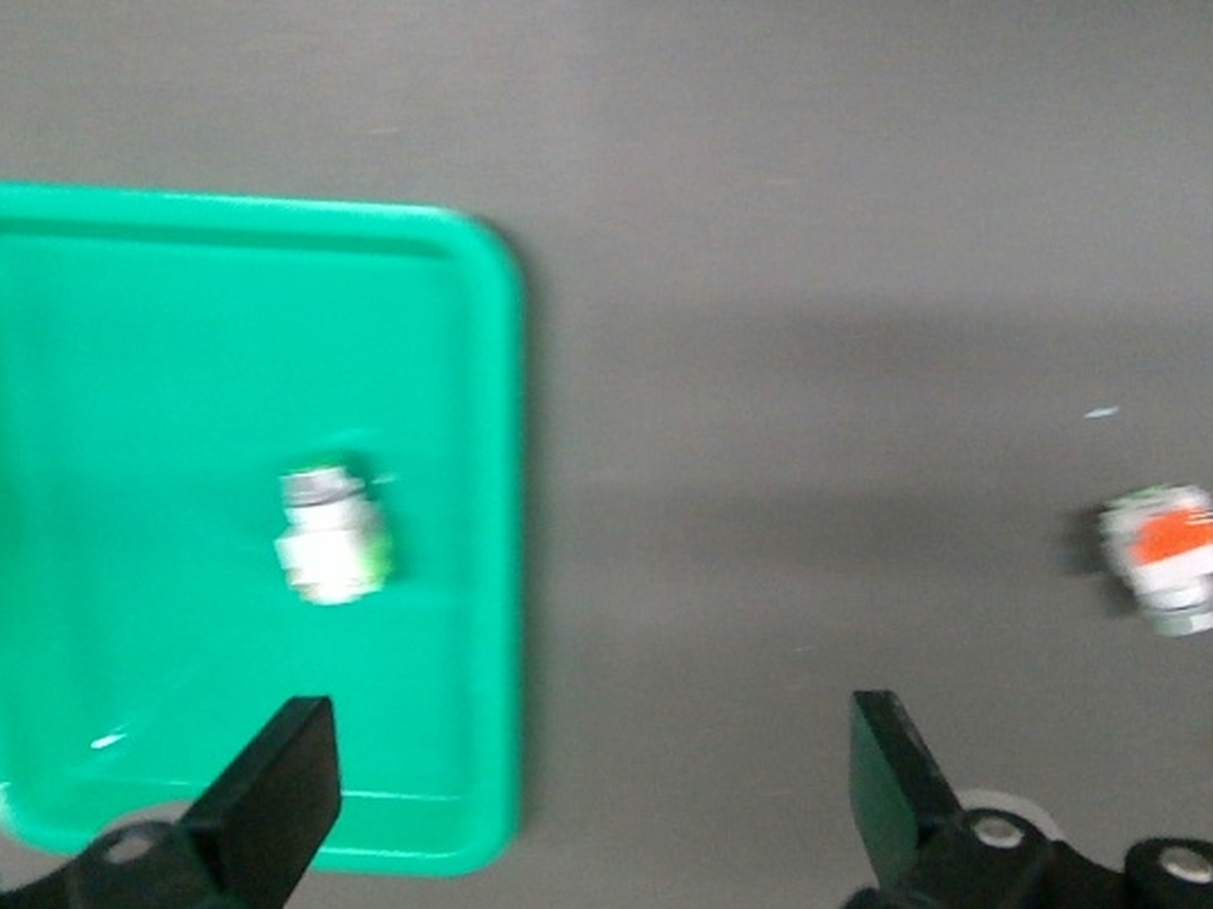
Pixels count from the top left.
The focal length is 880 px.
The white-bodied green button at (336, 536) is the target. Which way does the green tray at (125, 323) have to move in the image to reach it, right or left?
Right
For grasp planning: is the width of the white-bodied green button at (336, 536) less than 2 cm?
No
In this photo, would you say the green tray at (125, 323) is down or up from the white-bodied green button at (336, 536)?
Up
